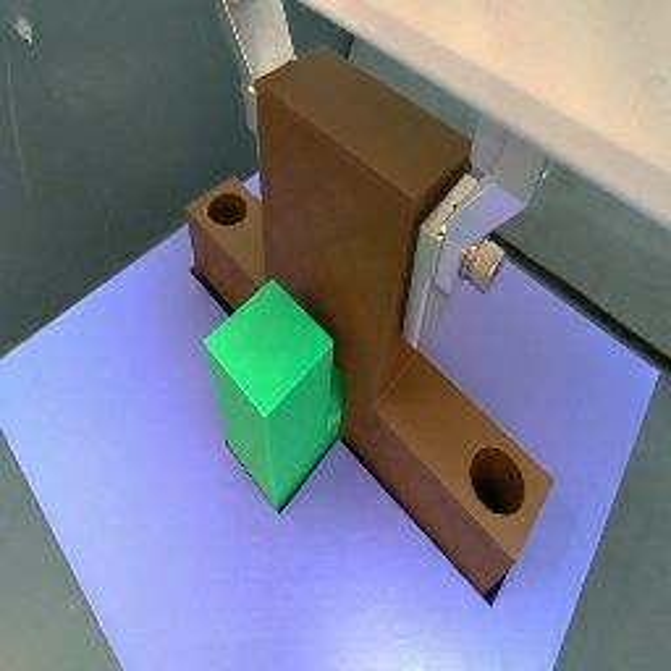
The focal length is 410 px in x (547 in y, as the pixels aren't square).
Please report the distance between the lens and the spot at pixel (533, 331). Tell me briefly.
210 mm from the camera.
which is nearer, the spot at pixel (268, 433) or the spot at pixel (127, 522)
Answer in a sentence.
That would be the spot at pixel (268, 433).
I want to know how far the spot at pixel (187, 339) is from the camera. Answer in a sentence.
It's about 197 mm away.
Give me the range from the camera to the spot at pixel (163, 82). Tell me briefly.
Estimated at 276 mm.
Depth of the spot at pixel (27, 496) from the viewer? Tell me briefly.
Roughly 210 mm from the viewpoint.
What is the distance between the camera and the spot at pixel (525, 625)? Tell me briefly.
Close to 144 mm.
Measure the spot at pixel (268, 433) to the spot at pixel (533, 331), straight line. Tell me briefly.
About 152 mm apart.
